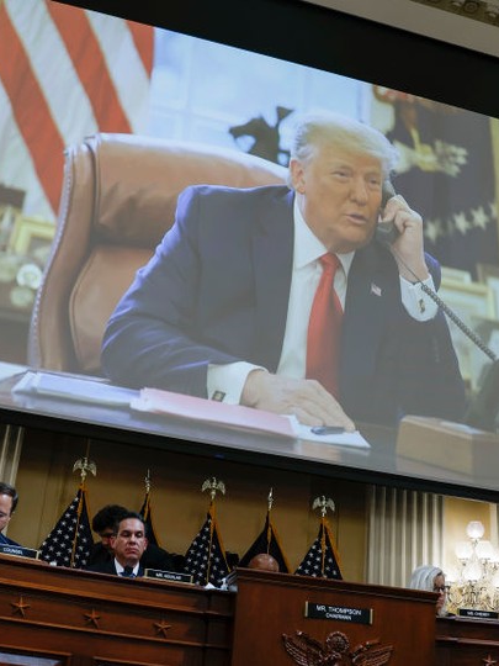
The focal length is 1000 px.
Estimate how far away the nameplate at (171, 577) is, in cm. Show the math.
Edges: (143, 572), (193, 580)
True size ≈ 21.9 cm
Size in pixels = √((193 - 143)² + (580 - 572)²) = 51 px
Depth = focal length × true size / size in pixels = 1000 × 21.9 / 51 = 429.4 cm
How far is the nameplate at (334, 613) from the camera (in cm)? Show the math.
Edges: (304, 609), (373, 617)
True size ≈ 26.7 cm
Size in pixels = √((373 - 304)² + (617 - 609)²) = 69 px
Depth = focal length × true size / size in pixels = 1000 × 26.7 / 69 = 387.0 cm
